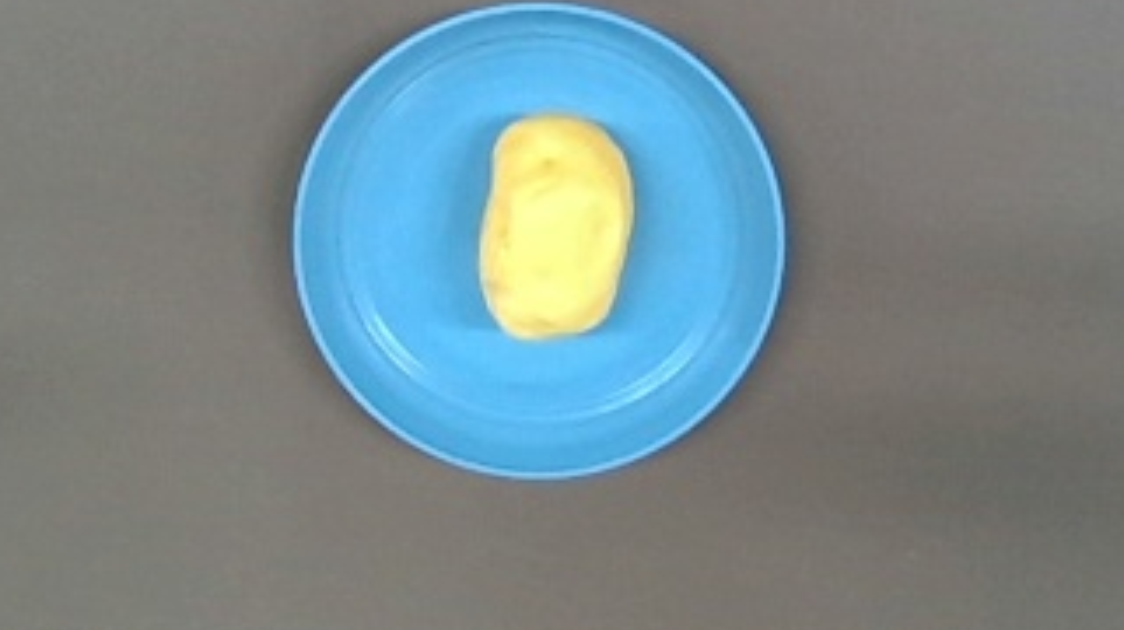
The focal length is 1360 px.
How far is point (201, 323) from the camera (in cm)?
57.3
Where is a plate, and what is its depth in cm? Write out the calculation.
Pixel: (386, 281)
Opposite edges: (292, 241), (786, 241)
Size in the image = 786 − 292 = 494 px
Physical size ≈ 20.1 cm
Distance from the camera = focal length × physical size / size in the image = 1360 × 20.1 / 494 = 55.3 cm
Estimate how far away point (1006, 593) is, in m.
0.598
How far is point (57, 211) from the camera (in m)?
0.563
